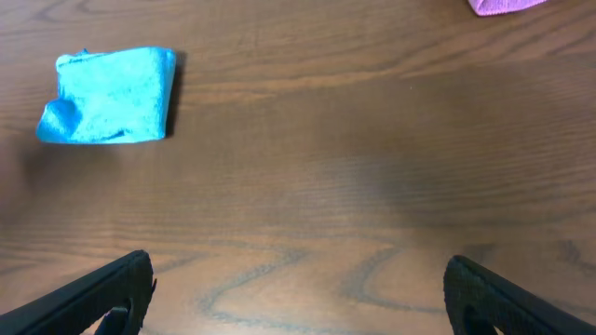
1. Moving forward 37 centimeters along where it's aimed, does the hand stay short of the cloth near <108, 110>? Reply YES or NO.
NO
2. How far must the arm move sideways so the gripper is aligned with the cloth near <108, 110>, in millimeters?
left: 229
